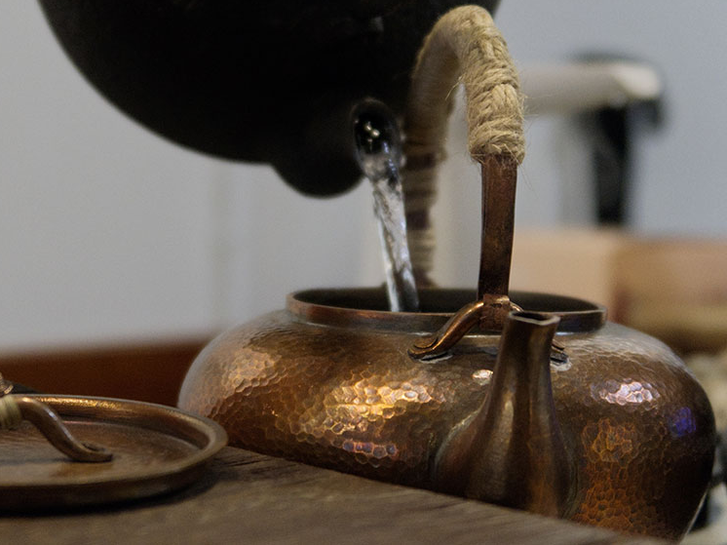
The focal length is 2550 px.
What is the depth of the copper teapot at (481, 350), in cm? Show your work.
Opposite edges: (482, 7), (192, 412)
Real size ≈ 13.6 cm
Apparent size = √((482 - 192)² + (412 - 7)²) = 498 px
Depth = focal length · real size / apparent size = 2550 · 13.6 / 498 = 69.6 cm
